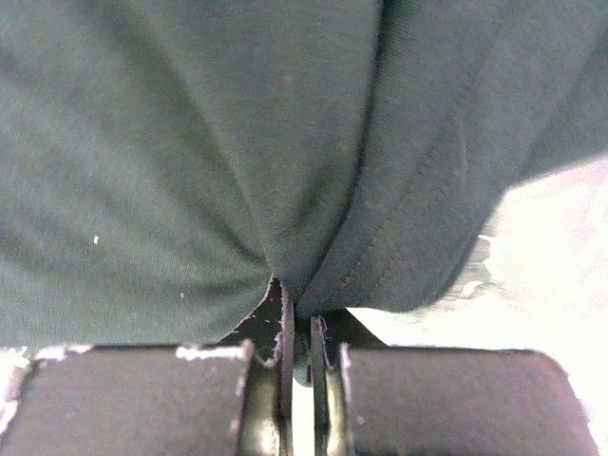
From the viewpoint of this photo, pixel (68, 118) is 136 mm away.
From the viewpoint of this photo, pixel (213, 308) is 157 mm away.
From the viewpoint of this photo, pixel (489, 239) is 145 mm away.
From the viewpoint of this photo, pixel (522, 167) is 131 mm away.
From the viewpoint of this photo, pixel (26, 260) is 158 mm away.
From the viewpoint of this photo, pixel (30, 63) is 129 mm away.
